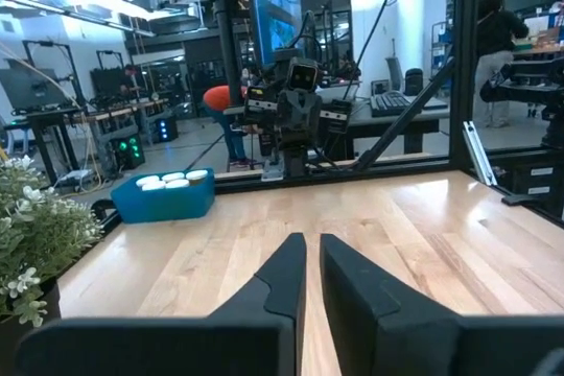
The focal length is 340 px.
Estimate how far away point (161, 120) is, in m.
4.368
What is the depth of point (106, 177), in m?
3.908
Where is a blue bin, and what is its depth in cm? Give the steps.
Location: (163, 196)
Edge pixels: (114, 200), (213, 192)
Span in pixels = √((213 − 114)² + (200 − 192)²) = 99 px
Real span ≈ 18.8 cm
Depth = focal length × real span ÷ span in pixels = 340 × 18.8 ÷ 99 = 64.6 cm
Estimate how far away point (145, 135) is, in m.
4.395
